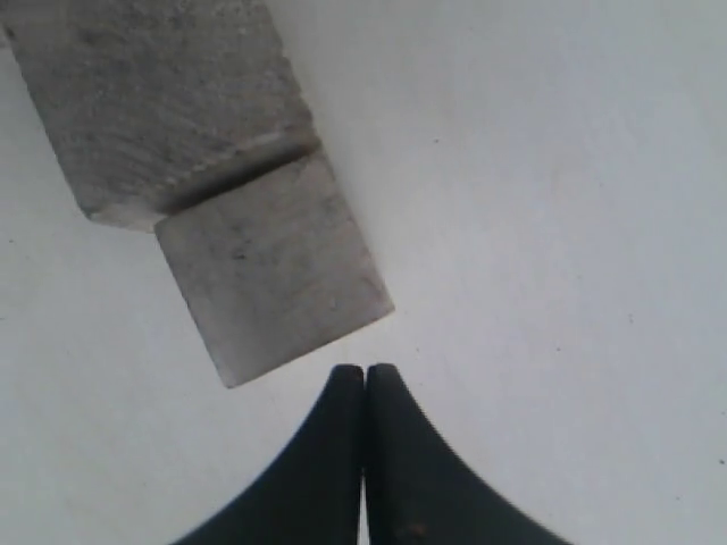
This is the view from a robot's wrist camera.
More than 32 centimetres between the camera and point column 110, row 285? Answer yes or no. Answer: No
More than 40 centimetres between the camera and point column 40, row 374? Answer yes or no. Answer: No
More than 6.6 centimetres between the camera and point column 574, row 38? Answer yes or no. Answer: Yes
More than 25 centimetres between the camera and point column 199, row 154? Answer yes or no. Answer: No
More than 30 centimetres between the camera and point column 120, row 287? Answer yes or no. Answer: No
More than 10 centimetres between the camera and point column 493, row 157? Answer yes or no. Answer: Yes
